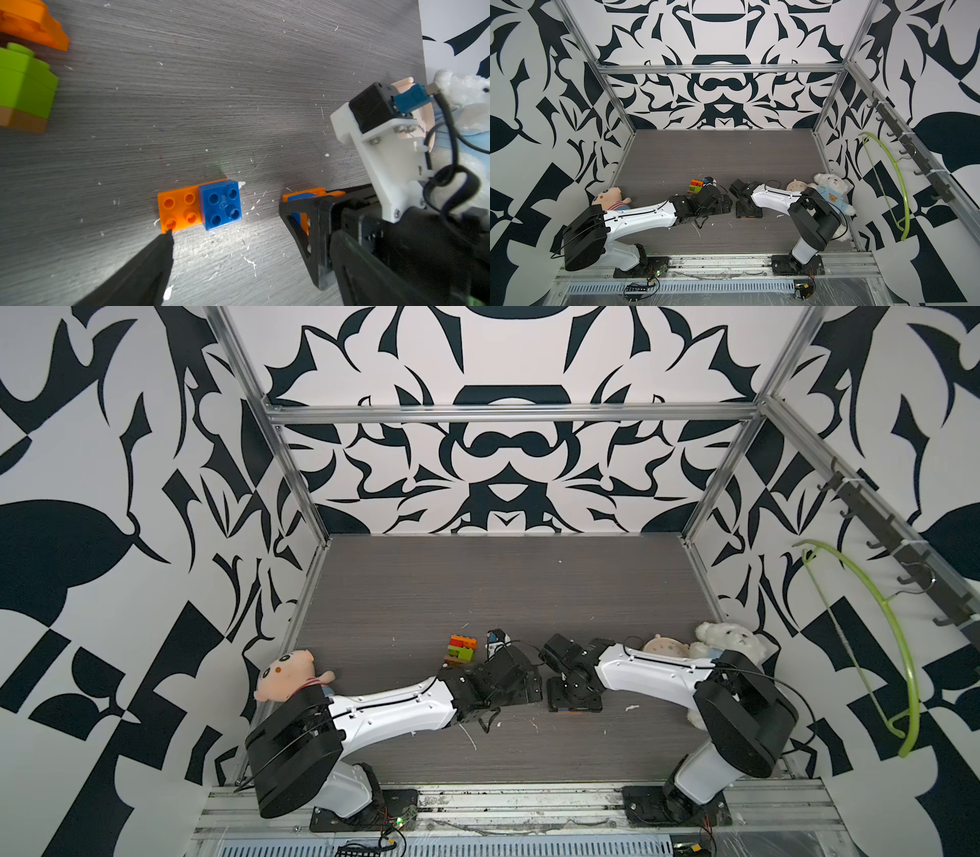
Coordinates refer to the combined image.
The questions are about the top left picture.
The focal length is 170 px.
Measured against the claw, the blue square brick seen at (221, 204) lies left.
